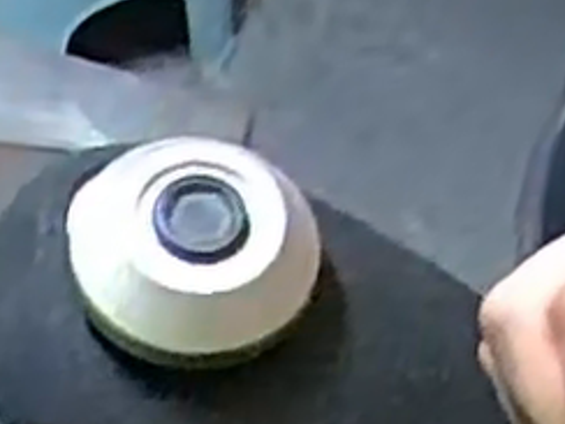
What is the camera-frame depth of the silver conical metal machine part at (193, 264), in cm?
41.7
